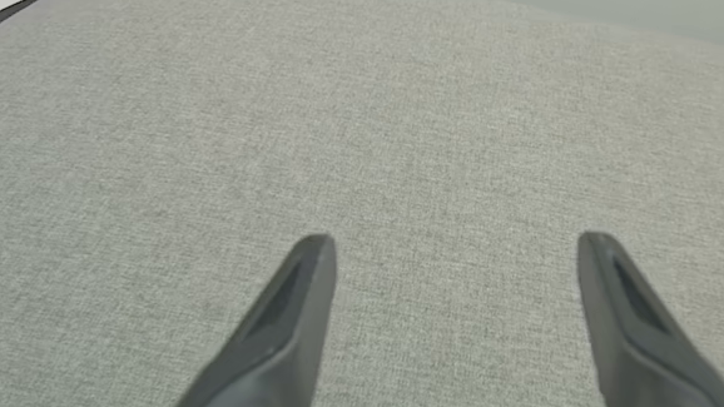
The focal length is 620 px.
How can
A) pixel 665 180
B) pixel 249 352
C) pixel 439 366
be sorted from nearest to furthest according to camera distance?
pixel 249 352
pixel 439 366
pixel 665 180

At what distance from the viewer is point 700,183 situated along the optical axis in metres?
0.282

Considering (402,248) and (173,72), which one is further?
(173,72)

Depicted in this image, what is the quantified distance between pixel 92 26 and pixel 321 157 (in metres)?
0.186

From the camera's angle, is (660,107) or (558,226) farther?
(660,107)

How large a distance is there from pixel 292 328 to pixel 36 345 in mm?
157

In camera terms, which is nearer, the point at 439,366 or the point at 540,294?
the point at 439,366

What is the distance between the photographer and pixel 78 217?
250mm

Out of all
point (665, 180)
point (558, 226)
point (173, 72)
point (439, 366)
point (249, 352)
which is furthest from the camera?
point (173, 72)

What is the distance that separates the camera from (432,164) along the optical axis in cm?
28.1

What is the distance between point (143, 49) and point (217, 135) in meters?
0.097

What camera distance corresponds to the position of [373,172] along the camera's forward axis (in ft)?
0.901

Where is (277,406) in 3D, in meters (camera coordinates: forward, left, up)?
(0.081, 0.011, -0.026)

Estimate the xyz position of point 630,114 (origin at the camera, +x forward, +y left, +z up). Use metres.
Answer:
(0.325, -0.148, 0.050)

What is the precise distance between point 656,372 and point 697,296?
188 mm

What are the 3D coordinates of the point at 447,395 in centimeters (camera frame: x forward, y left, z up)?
(20.1, -2.9, -6.4)

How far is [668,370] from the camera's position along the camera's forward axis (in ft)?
0.238

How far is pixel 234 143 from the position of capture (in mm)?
287

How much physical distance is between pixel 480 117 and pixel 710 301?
5.56 inches

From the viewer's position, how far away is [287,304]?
0.303ft

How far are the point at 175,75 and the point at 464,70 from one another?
15.5 cm

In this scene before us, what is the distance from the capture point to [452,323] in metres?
0.219

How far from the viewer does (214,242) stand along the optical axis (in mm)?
242
